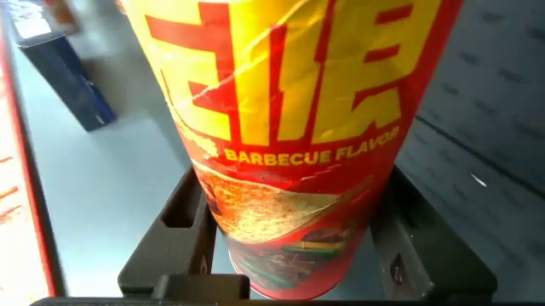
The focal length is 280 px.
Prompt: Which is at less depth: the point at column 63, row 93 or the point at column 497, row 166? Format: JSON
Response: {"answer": "point at column 497, row 166"}

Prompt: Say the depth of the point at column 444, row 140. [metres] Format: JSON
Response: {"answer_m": 0.23}

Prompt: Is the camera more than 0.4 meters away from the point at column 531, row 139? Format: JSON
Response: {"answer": false}

